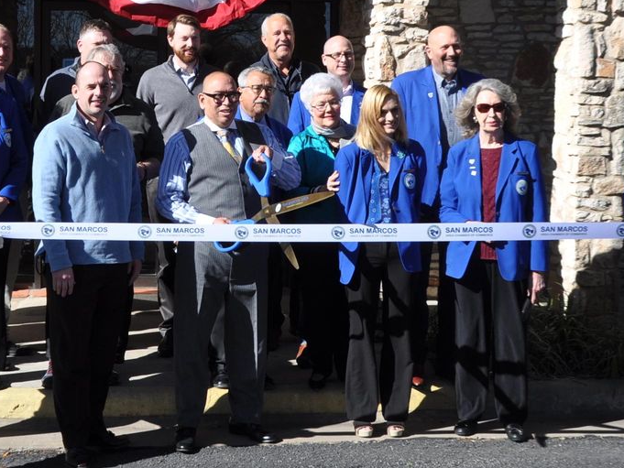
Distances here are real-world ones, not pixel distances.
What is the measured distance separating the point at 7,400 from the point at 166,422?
3.18 ft

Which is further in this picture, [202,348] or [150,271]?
[150,271]

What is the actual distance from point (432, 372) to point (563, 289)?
2169 millimetres

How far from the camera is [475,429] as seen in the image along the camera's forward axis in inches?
259

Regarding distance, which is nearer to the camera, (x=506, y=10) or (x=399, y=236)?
(x=399, y=236)

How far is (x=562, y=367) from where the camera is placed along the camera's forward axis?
295 inches

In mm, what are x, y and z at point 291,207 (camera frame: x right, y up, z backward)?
(-113, 148, -6245)

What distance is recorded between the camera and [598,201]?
9.26 m

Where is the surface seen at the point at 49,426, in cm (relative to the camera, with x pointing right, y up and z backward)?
(-157, -115, -662)

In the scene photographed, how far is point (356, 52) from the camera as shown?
10817 millimetres

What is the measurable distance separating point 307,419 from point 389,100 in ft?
6.67

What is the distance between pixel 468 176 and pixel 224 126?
142cm

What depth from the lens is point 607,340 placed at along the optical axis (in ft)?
25.1

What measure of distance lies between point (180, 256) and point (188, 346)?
51cm

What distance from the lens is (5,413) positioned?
21.8 feet

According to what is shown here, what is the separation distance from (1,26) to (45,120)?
64cm

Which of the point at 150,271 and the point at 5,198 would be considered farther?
the point at 150,271

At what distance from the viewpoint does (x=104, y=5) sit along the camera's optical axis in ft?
27.2

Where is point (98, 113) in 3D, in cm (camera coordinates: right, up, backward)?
(-111, 63, -577)

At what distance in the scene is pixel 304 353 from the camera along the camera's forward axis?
748cm

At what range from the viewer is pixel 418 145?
21.3 ft
